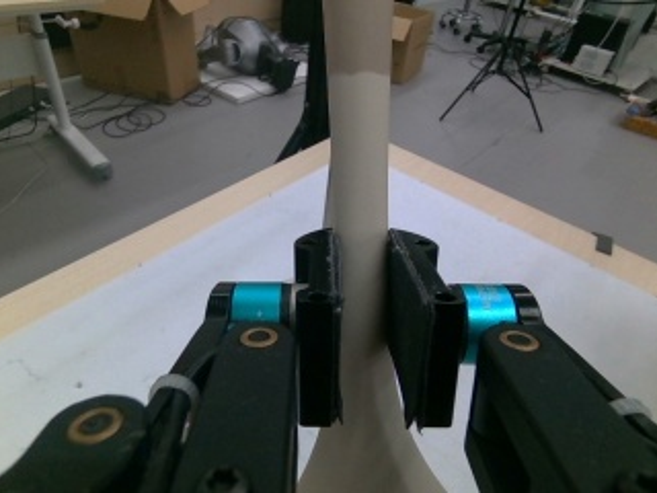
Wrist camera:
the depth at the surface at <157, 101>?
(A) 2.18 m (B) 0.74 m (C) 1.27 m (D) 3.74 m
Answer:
A
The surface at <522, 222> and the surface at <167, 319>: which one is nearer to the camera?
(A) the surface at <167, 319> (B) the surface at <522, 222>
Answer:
A
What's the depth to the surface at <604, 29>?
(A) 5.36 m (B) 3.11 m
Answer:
B
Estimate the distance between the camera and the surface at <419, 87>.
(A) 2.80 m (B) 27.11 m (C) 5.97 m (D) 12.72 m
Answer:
A
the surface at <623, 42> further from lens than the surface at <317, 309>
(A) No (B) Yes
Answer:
B
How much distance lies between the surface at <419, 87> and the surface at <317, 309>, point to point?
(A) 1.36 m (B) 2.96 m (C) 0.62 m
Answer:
B
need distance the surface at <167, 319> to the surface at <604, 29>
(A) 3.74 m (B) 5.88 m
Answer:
A
